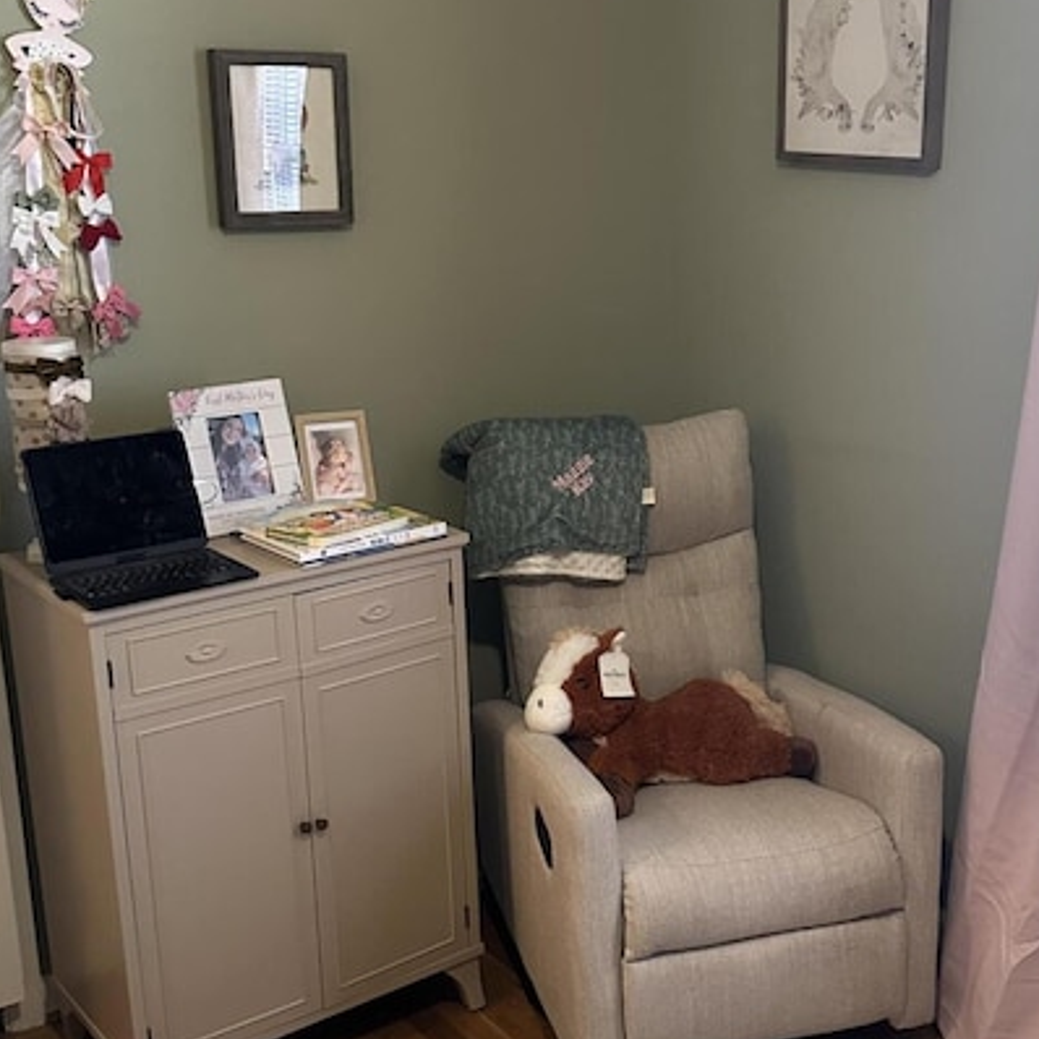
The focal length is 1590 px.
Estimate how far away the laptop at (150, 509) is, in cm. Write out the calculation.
Edge pixels: (23, 454), (254, 576)
Actual size ≈ 41.5 cm
Size in pixels = √((254 − 23)² + (576 − 454)²) = 261 px
Depth = focal length × actual size ÷ size in pixels = 1590 × 41.5 ÷ 261 = 252.8 cm
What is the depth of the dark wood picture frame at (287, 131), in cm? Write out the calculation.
Edge pixels: (272, 52), (272, 232)
Actual size ≈ 32.1 cm
Size in pixels = 232 − 52 = 180 px
Depth = focal length × actual size ÷ size in pixels = 1590 × 32.1 ÷ 180 = 283.6 cm
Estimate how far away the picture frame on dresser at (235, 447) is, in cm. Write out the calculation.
Edge pixels: (211, 385), (247, 526)
Actual size ≈ 25.5 cm
Size in pixels = √((247 − 211)² + (526 − 385)²) = 146 px
Depth = focal length × actual size ÷ size in pixels = 1590 × 25.5 ÷ 146 = 277.7 cm
